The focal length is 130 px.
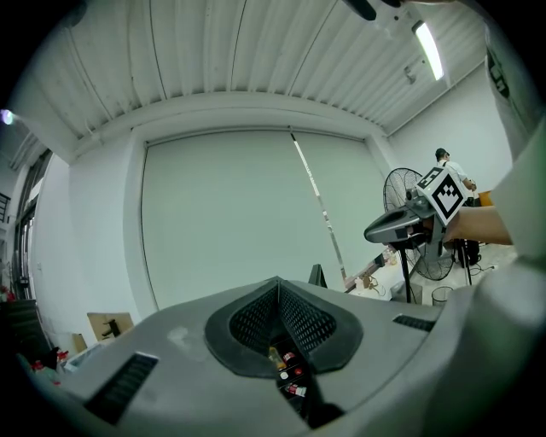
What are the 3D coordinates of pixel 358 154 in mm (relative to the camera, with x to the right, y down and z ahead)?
(1479, -1136, 1908)

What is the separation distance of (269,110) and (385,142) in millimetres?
2816

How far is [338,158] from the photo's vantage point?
1.67m

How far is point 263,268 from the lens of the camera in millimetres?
1012

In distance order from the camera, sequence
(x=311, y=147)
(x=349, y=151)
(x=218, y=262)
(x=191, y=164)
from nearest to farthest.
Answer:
(x=218, y=262)
(x=191, y=164)
(x=311, y=147)
(x=349, y=151)

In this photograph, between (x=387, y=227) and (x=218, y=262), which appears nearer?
(x=387, y=227)

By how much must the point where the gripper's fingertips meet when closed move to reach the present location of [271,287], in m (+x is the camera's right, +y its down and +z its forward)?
(-0.011, 0.002, -0.014)

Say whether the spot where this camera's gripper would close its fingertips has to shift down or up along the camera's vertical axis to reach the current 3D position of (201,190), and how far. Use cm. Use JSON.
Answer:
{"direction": "up", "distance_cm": 29.3}

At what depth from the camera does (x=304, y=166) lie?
1414 millimetres

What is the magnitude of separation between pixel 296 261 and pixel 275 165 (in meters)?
0.99

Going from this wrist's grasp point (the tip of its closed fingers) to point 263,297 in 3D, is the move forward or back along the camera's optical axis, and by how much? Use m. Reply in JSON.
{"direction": "back", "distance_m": 0.024}

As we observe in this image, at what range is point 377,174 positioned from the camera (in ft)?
6.42

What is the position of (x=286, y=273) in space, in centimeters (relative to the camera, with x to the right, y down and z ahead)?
(9.6, 47.7, 105.5)

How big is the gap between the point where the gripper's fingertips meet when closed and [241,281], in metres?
0.98

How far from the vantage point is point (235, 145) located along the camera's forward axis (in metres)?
1.24

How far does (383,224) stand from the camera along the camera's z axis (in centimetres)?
19.9

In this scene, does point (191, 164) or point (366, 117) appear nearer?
point (191, 164)

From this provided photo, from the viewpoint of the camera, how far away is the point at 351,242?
1366 millimetres

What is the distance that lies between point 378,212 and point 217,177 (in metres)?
2.23

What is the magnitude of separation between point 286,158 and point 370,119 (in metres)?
2.44

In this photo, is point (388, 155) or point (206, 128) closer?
point (206, 128)

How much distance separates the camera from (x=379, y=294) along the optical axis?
1060 mm

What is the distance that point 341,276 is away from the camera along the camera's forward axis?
4.001 ft

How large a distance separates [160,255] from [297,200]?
130.9 centimetres

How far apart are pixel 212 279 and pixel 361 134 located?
3.22 m

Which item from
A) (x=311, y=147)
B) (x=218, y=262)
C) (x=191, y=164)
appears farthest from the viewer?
(x=311, y=147)

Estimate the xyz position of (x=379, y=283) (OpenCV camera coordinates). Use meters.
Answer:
(1.237, 0.781, 1.187)
